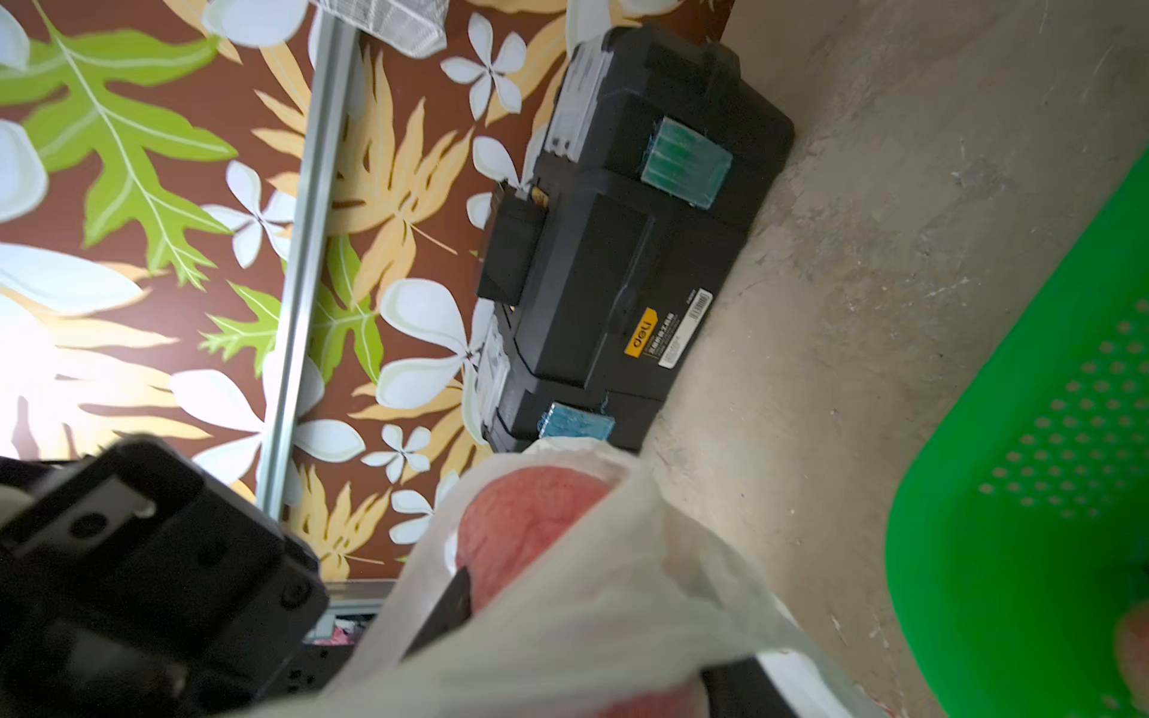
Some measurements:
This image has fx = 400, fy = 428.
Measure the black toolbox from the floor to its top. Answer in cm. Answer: Its top is 21.6 centimeters up.
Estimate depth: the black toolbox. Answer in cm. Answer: Estimated at 36.5 centimeters.
